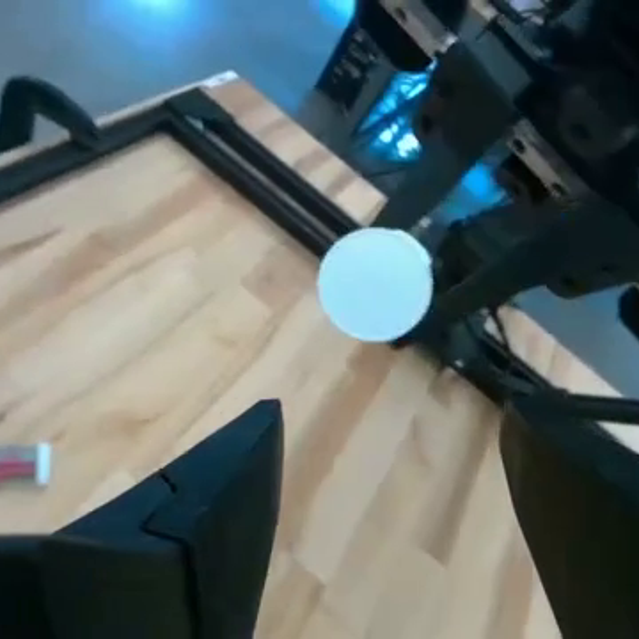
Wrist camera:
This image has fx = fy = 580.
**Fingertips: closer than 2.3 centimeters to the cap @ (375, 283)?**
No

